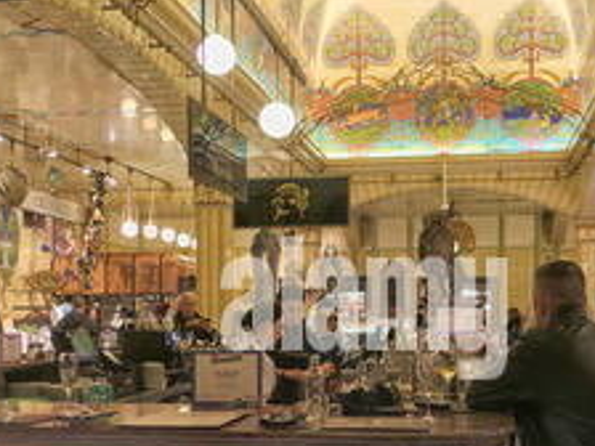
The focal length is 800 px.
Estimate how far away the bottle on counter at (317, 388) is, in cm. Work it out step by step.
Opposite edges: (316, 355), (316, 428)
True size ≈ 26.0 cm
Size in pixels = 428 - 355 = 73 px
Depth = focal length × true size / size in pixels = 800 × 26.0 / 73 = 284.9 cm
